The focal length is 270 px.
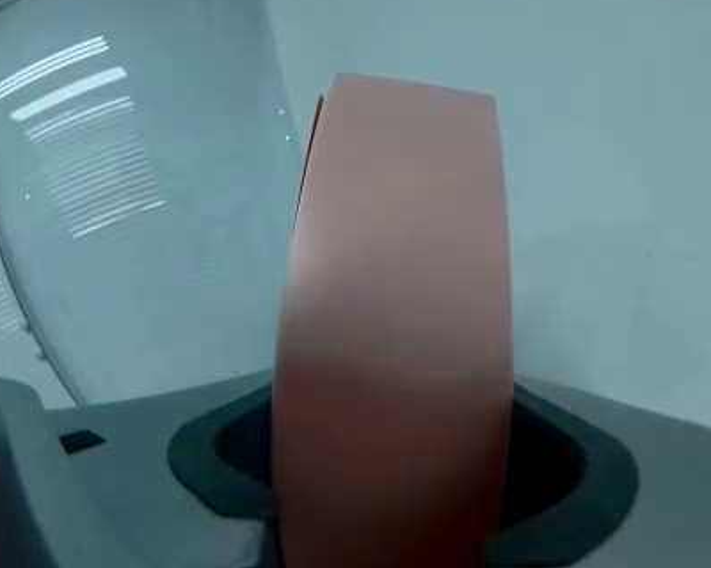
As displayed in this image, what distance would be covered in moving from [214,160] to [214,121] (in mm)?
133

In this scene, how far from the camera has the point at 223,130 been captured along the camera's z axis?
772 mm

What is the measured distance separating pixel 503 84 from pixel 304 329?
56.8cm

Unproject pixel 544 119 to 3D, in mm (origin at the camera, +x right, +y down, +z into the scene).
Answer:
(328, -280, 338)

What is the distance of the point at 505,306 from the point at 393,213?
46 millimetres

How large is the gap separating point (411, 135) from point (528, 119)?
0.479m

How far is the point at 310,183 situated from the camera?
3.06 inches

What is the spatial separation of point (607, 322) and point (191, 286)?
1.151 m

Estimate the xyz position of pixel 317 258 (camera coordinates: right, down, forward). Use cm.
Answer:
(-1.1, -0.7, 7.5)

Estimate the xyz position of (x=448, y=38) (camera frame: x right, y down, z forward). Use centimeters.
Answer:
(19.1, -53.9, 41.2)

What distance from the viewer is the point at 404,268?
77 millimetres

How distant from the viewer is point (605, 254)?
348mm

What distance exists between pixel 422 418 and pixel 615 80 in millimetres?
492

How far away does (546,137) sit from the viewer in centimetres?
35.2

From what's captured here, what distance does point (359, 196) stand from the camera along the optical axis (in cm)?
7.6

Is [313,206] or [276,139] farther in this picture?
[276,139]

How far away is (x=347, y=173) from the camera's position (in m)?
0.077

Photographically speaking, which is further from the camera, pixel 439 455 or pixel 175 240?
pixel 175 240

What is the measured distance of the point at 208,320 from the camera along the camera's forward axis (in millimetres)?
931

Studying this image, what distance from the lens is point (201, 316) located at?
921 millimetres
